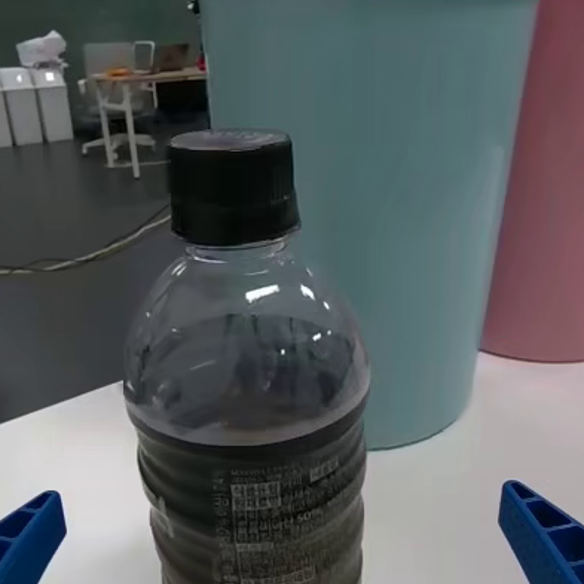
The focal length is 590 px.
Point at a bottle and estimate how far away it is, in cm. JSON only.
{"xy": [245, 400], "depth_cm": 13.5}
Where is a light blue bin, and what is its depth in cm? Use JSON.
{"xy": [401, 122], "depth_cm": 23.1}
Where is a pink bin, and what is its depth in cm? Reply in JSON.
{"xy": [571, 262], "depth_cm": 35.6}
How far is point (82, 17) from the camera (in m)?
6.070
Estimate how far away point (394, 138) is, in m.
0.234
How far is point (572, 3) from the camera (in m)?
0.291
